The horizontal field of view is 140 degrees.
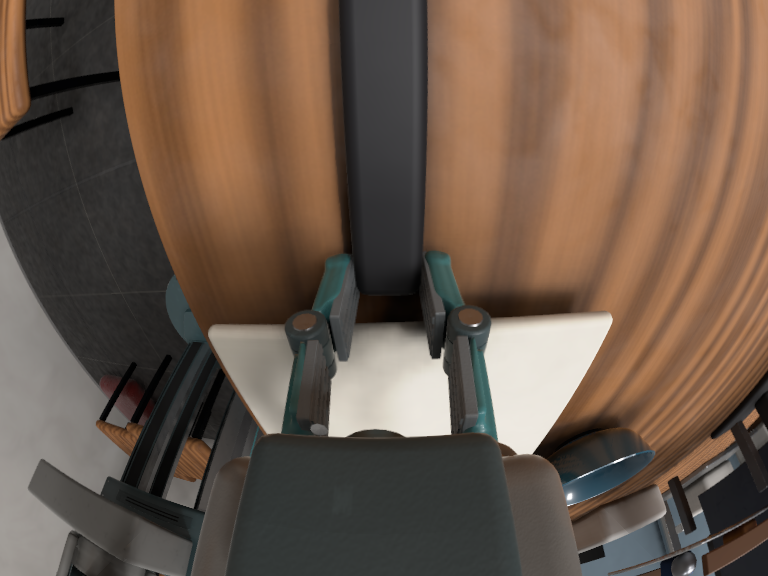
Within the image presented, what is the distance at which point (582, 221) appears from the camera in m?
0.129

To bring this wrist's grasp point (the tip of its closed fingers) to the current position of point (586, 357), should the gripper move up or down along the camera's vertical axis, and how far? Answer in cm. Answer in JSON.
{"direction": "down", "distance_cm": 3.6}

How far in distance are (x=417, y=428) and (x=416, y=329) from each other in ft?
0.276

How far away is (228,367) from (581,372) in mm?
198

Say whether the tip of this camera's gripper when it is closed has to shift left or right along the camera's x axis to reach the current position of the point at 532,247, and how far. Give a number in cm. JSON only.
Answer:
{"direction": "right", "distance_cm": 6.9}

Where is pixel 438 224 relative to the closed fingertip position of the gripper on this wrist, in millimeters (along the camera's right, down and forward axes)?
(22, -30, -3)

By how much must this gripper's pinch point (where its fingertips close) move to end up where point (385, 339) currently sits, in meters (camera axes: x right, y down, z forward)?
(-0.001, 0.020, -0.001)

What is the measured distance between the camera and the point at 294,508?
27 millimetres

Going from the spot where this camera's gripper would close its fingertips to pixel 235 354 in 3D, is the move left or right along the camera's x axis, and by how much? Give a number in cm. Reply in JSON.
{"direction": "left", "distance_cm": 7.7}

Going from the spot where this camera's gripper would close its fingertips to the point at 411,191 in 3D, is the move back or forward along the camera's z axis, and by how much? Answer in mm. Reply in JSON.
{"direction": "back", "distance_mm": 26}

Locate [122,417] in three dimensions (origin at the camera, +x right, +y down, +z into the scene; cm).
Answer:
(-227.1, 112.4, 189.1)

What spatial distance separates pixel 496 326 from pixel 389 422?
0.297ft

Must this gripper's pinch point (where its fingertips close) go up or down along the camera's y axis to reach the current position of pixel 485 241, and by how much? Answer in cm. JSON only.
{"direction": "up", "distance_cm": 2.3}

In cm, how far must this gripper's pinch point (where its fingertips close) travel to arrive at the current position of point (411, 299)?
2.5

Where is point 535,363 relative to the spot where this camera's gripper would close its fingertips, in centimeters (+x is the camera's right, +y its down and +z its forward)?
(7.6, 3.7, 1.0)

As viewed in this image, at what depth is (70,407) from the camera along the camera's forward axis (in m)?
1.350

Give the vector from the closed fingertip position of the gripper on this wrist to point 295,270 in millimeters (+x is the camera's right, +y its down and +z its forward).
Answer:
(-45, -11, 12)

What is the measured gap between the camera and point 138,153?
0.357ft

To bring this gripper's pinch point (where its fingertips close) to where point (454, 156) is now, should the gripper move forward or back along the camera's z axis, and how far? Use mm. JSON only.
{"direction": "back", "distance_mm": 21}

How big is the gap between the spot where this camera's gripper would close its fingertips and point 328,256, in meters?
0.033
